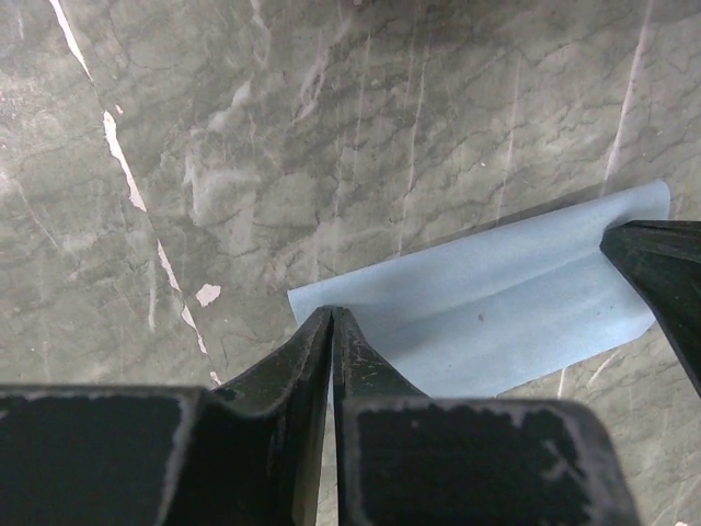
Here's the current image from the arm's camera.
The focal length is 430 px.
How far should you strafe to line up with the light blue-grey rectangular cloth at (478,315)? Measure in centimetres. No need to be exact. 5 to the right
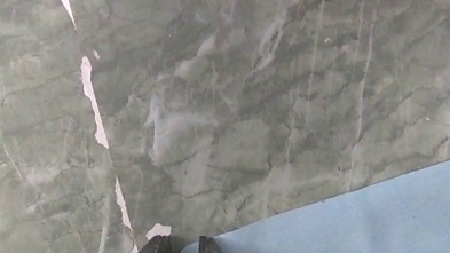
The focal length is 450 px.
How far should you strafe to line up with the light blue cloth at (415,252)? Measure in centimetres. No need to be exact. 8 to the right
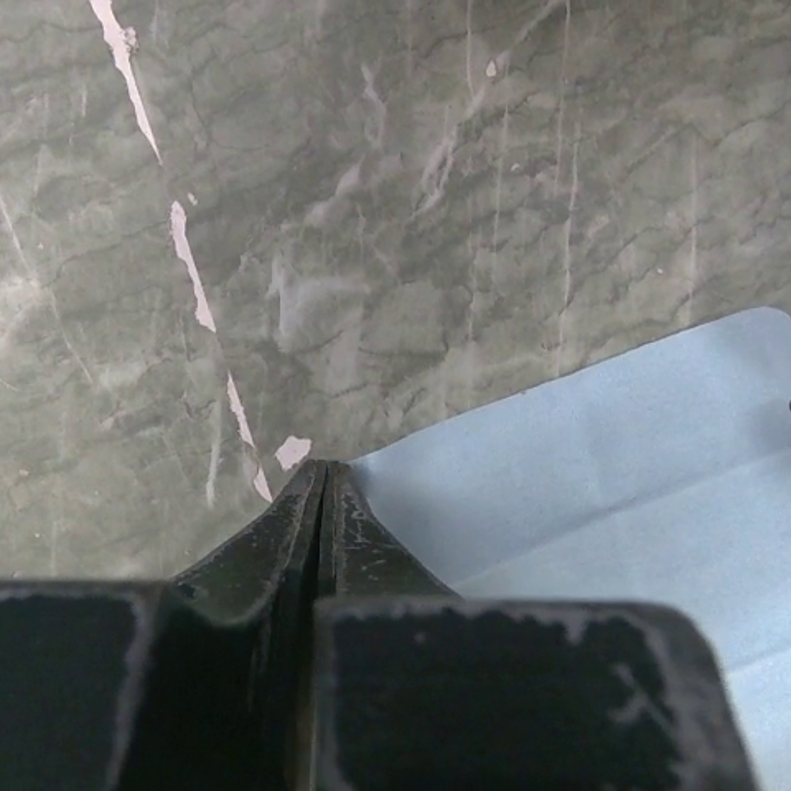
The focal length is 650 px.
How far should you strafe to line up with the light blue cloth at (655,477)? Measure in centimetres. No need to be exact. 8 to the right
